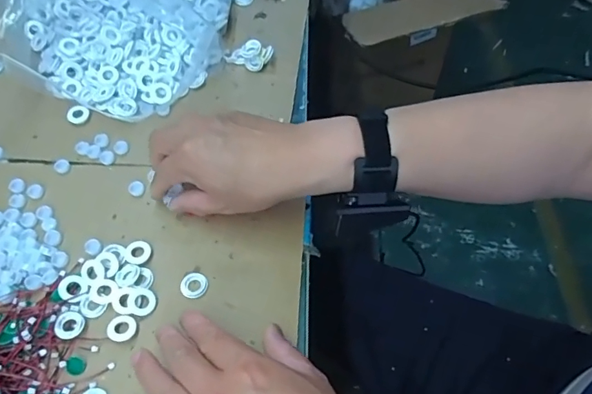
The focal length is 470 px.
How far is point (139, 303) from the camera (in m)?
0.394
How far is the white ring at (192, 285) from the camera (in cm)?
40.8
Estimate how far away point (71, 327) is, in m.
0.385
